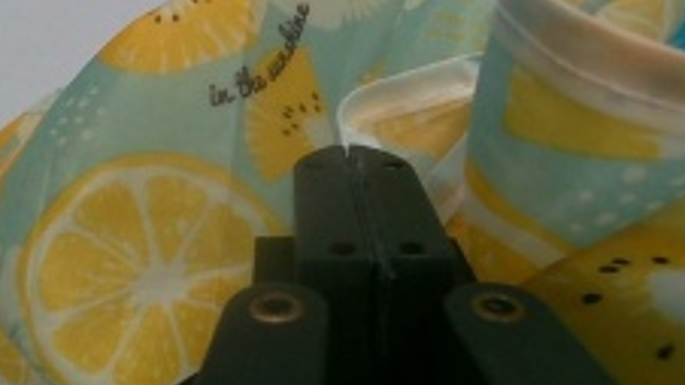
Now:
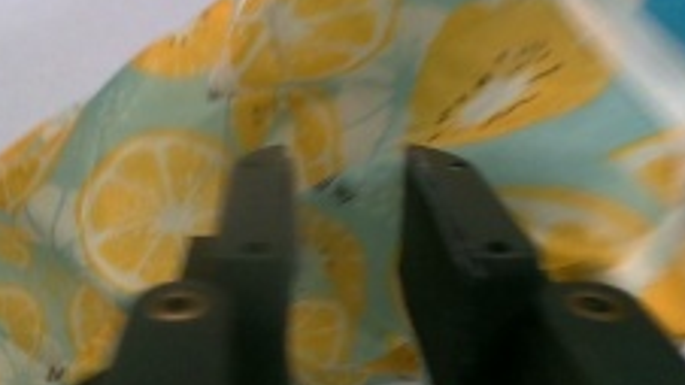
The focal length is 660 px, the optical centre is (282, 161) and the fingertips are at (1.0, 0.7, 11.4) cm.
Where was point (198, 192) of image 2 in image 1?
[194, 244]
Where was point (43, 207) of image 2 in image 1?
out of view
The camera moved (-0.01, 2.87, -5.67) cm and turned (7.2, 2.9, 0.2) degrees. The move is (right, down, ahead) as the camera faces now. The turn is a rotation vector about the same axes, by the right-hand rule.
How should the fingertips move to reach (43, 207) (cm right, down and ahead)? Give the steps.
In image 1: out of view, so can't triangulate
Depth ≈ 19.6 cm
Right of the camera = (x − centre x) × depth / focal length = (43 − 282) × 19.6 / 660 = -7.1 cm
Down from the camera = (y − centre y) × depth / focal length = (207 − 161) × 19.6 / 660 = 1.4 cm
From the fingertips = (right, down, depth) − fingertips = (-7.1, 1.4, 19.6) − (1.0, 0.7, 11.4) = (-8.1, 0.7, 8.2) cm
If I closed now, would that point be between the fingertips? no
